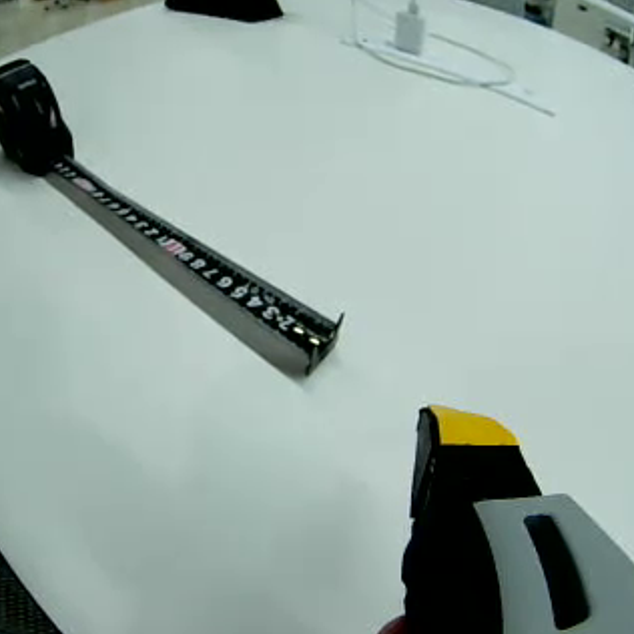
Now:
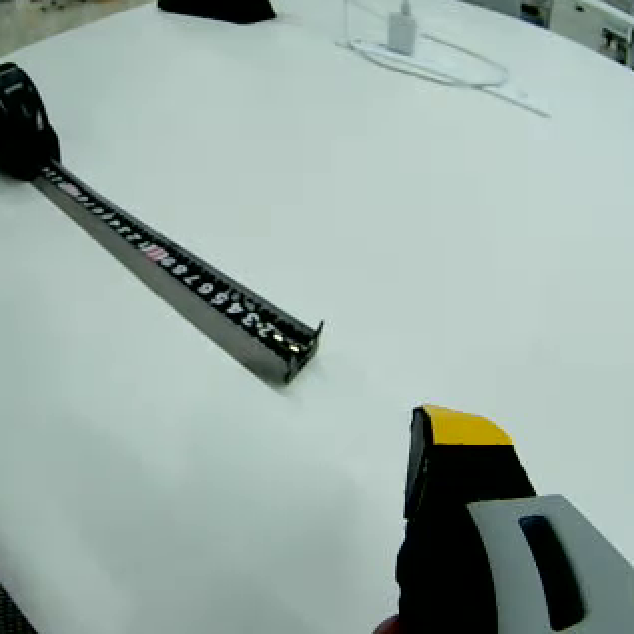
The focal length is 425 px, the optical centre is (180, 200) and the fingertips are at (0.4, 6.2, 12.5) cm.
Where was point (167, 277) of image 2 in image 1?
[186, 272]
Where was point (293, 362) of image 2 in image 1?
[315, 354]
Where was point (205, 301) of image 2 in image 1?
[225, 295]
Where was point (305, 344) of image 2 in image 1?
[326, 336]
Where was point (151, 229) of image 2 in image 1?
[168, 224]
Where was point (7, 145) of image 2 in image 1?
[19, 141]
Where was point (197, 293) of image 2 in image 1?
[217, 287]
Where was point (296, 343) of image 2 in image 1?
[317, 335]
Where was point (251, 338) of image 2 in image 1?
[272, 331]
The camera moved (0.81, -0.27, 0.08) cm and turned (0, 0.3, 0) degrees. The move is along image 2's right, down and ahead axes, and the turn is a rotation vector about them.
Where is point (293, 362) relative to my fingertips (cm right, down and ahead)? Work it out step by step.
In image 1: (315, 354)
Lens distortion: too large to triangulate
Depth by eye: about 16.8 cm
Right of the camera: about 4.8 cm
Down from the camera: about 6.9 cm
From the fingertips = (right, down, depth) - fingertips = (4.8, 6.9, 16.8) - (0.4, 6.2, 12.5) = (4.4, 0.7, 4.3) cm
Between the fingers? no
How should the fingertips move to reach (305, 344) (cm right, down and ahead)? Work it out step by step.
In image 1: (326, 336)
Lens distortion: large, but it mostly cancels out here
Without the rotation = (326, 336) rotated by (0, -0.3, 0) degrees = (324, 336)
Disparity in x = 324 - 305 = 19 px
Pixels from centre = 324 - 180 = 144 px
Depth = (focal length * move right - pixels from centre * move ahead) / disparity = (425 * 0.81 - 144 * 0.08) / 19 = (344.25 - 11.52) / 19 = 332.73 / 19 = 17.5 cm
Right of the camera: about 5.5 cm
Down from the camera: about 6.4 cm
From the fingertips = (right, down, depth) - fingertips = (5.5, 6.4, 17.5) - (0.4, 6.2, 12.5) = (5.1, 0.2, 5.0) cm
Between the fingers? no
